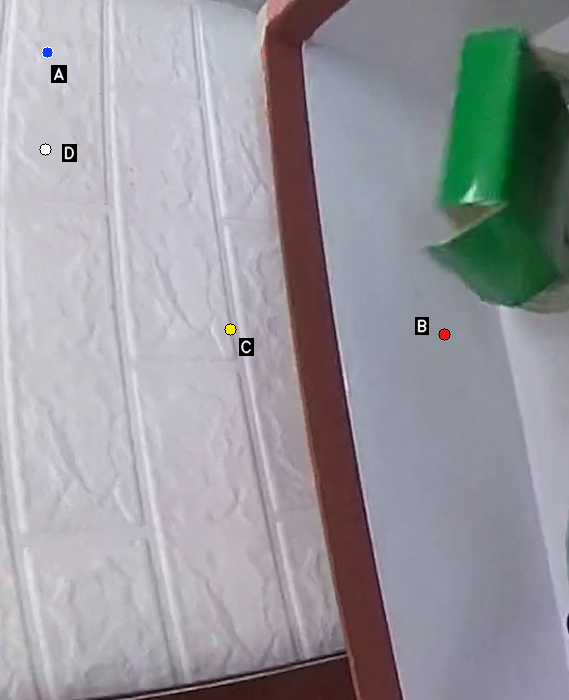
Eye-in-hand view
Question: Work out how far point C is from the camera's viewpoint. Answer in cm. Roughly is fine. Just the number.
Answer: 48

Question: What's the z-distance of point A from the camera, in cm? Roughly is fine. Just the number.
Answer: 48

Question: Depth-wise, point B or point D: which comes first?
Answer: point B

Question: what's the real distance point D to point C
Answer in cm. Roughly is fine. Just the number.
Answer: 16

